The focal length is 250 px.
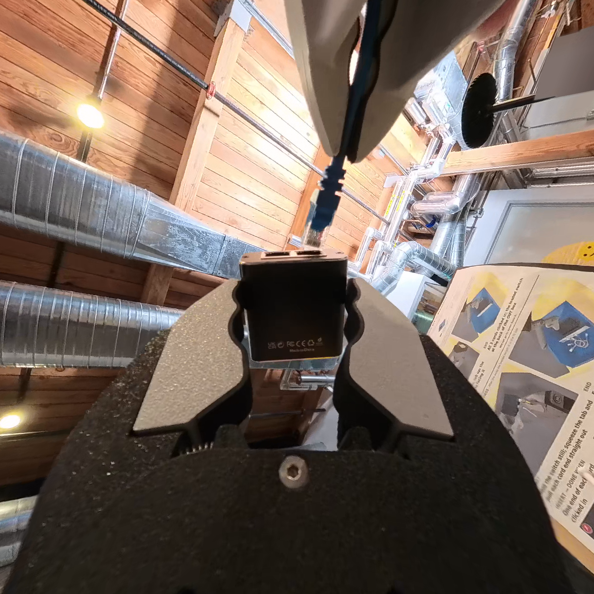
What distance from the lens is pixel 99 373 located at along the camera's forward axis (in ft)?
7.25

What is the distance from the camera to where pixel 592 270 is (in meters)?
0.31

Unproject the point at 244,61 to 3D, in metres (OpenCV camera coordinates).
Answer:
(-0.454, -2.025, 2.145)

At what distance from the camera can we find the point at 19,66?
151.1 centimetres

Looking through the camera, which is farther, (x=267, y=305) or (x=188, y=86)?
(x=188, y=86)

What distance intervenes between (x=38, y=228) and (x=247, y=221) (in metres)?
1.56

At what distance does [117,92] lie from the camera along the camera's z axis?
1.77 meters

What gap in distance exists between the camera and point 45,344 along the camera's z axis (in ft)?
4.55

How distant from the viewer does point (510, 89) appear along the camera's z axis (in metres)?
3.17

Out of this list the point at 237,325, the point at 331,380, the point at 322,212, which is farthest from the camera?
the point at 331,380

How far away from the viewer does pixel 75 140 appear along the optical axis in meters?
1.73

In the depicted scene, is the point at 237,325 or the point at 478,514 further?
the point at 237,325

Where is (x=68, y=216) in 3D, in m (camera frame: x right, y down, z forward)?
(-1.239, -0.436, 1.353)

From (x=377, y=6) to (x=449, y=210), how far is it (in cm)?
351.4

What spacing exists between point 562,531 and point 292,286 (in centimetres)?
41.5

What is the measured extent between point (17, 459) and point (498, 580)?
331.0 centimetres

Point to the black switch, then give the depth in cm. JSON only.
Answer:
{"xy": [294, 315], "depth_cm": 12.6}

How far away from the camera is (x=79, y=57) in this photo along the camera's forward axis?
5.346 ft
